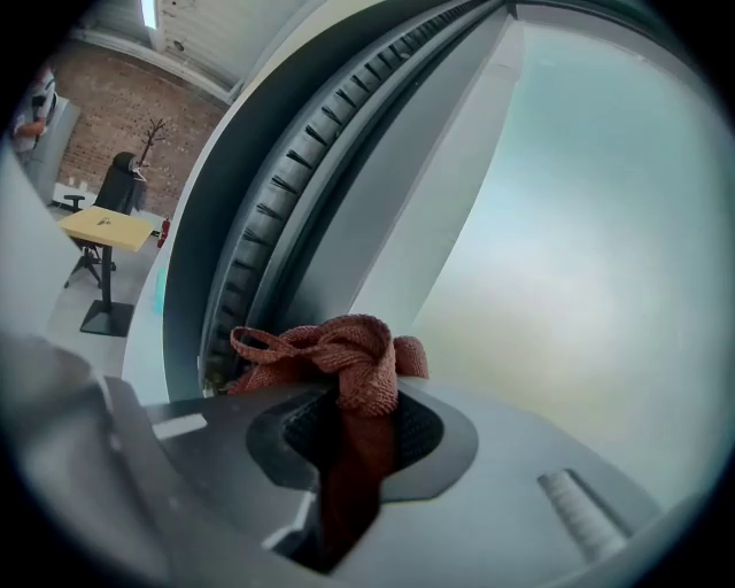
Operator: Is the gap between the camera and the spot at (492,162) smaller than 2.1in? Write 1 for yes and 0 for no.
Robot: 0
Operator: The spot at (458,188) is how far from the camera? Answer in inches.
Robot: 4.0in.
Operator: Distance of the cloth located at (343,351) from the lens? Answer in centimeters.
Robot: 7.9cm.
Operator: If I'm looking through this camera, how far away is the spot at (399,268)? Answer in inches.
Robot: 4.6in.
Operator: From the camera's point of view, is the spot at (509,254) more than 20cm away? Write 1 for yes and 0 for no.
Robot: 0
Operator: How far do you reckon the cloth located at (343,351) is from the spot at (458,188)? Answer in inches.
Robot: 4.9in.
